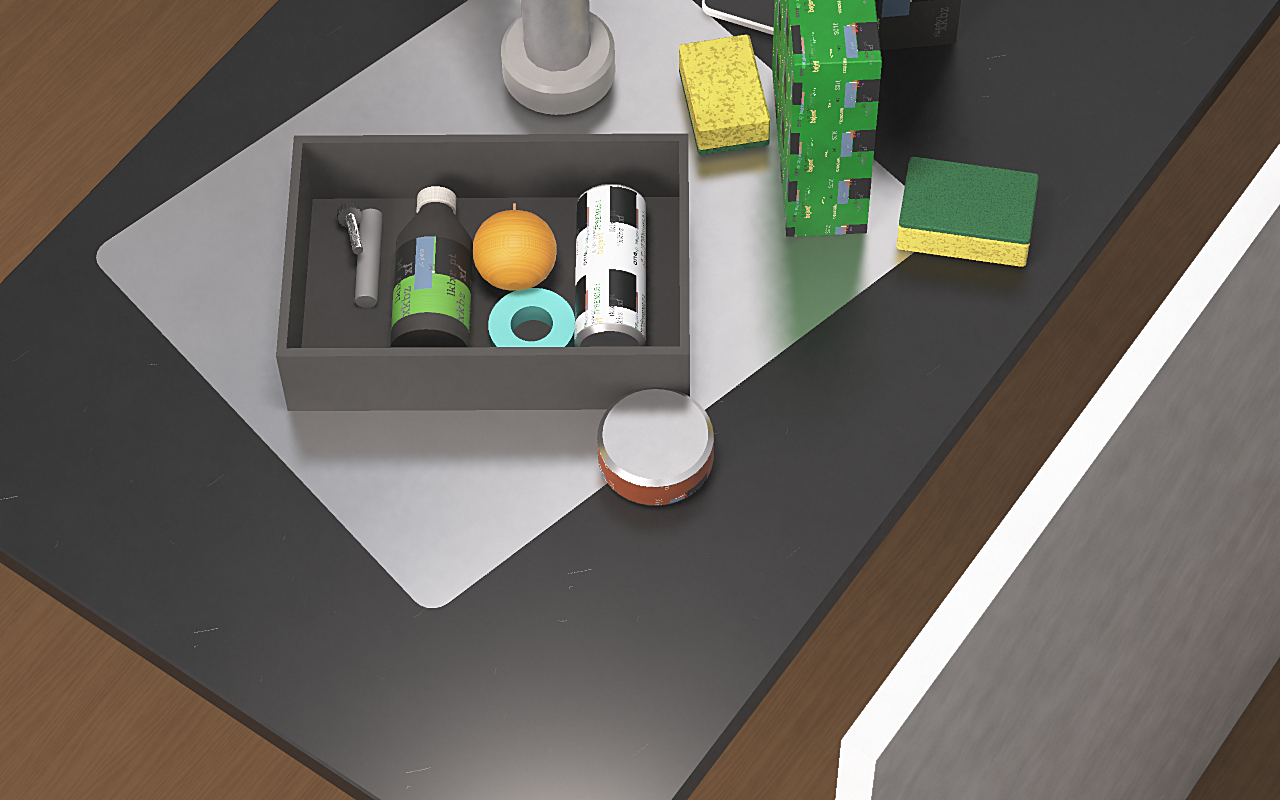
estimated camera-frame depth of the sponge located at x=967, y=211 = 7.4 feet
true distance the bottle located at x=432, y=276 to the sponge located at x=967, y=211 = 1.3 feet
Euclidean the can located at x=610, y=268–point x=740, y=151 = 0.6 feet
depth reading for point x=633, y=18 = 7.9 feet
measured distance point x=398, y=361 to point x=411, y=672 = 0.7 feet
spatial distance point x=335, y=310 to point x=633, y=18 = 1.2 feet
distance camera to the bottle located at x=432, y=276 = 7.2 feet
